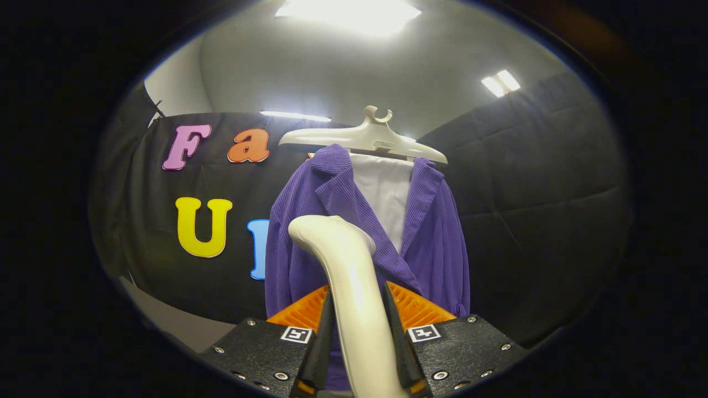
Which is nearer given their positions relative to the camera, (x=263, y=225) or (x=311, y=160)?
(x=311, y=160)

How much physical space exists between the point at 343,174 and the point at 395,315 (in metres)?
0.226

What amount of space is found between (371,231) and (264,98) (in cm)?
255.7

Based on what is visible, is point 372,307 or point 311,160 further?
point 311,160

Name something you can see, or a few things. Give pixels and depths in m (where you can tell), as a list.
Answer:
- black wall (531, 182)
- plain white cloth (387, 193): 0.314 m
- hanger (365, 138)
- jacket (431, 242): 0.296 m
- steamer (348, 277): 0.115 m

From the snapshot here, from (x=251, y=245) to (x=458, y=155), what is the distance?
1.140 m

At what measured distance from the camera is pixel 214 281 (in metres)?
0.548

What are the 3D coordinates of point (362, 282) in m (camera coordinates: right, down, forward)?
(0.002, 0.059, 0.112)

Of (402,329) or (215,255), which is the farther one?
(215,255)

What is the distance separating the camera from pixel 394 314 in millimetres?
88

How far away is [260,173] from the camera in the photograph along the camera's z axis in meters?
0.804

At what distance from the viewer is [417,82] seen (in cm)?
164.5

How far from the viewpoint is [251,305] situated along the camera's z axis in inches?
23.55

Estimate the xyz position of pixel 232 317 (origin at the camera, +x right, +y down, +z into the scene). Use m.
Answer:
(-0.584, 0.590, 0.515)

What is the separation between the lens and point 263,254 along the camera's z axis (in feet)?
2.334

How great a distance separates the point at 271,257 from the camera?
0.236m

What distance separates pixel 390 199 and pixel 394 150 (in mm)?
136

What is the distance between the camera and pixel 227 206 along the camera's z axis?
0.691 metres
